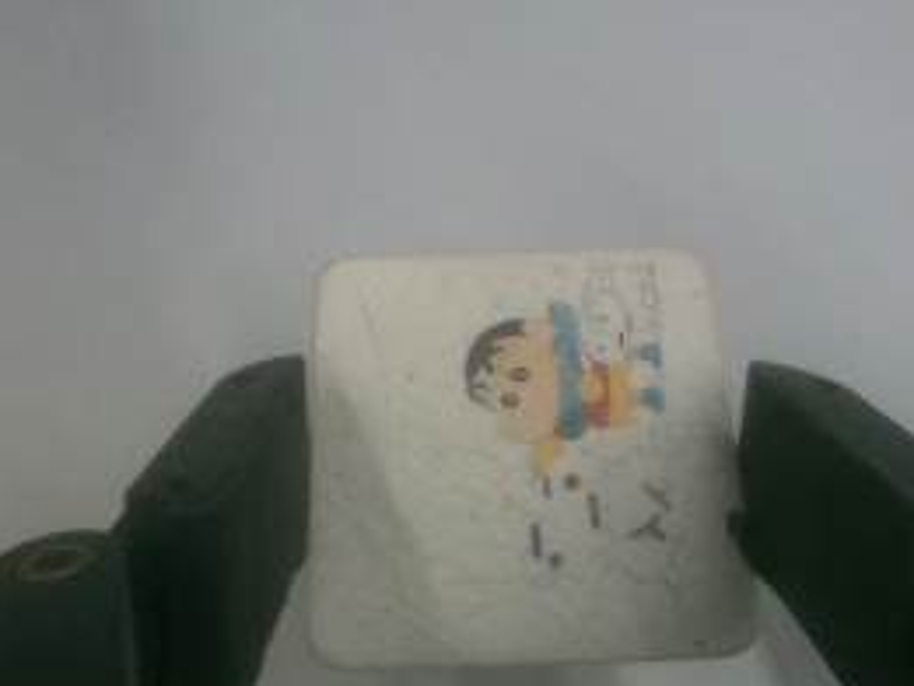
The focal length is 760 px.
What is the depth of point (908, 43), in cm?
21.8
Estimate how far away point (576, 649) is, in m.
0.083
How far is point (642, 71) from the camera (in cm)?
20.1
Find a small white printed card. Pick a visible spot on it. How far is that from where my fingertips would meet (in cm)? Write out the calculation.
Where the fingertips would meet: at (513, 418), depth ≈ 11.2 cm
Small white printed card: at (523, 481), depth ≈ 8.7 cm
Forward = object depth - fingertip depth = 8.7 - 11.2 = -2.5 cm
Right of the fingertips ≈ -0.1 cm
Down from the fingertips ≈ 0.5 cm
Distance = √(forward² + right² + down²) = √((-2.5)² + (-0.1)² + 0.5²) = 2.6 cm
